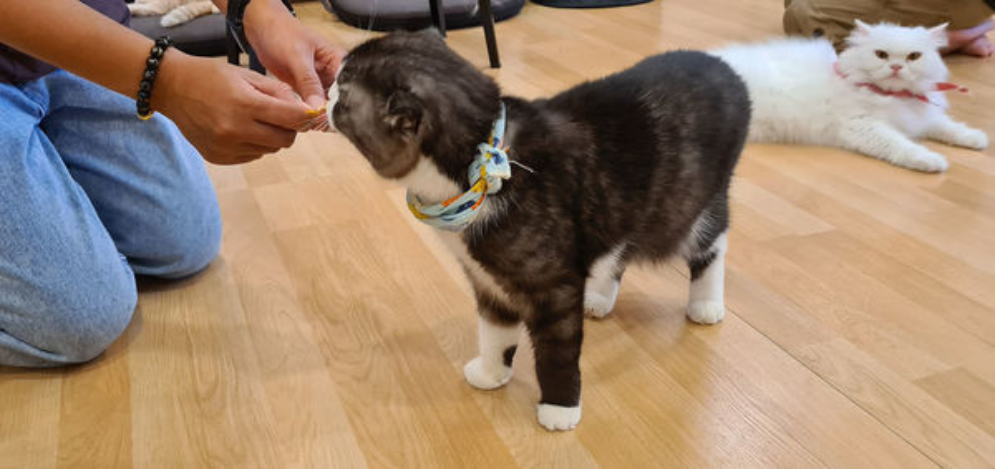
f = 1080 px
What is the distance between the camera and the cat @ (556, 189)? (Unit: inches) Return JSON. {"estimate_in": 33.2}
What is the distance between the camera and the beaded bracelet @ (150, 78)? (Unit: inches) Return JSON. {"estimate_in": 33.5}
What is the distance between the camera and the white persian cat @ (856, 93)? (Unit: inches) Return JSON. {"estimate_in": 57.8}
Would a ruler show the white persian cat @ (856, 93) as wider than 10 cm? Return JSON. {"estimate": true}
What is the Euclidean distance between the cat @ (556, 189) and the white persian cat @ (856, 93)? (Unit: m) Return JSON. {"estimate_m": 0.781}
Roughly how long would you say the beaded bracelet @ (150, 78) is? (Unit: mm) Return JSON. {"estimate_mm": 67}
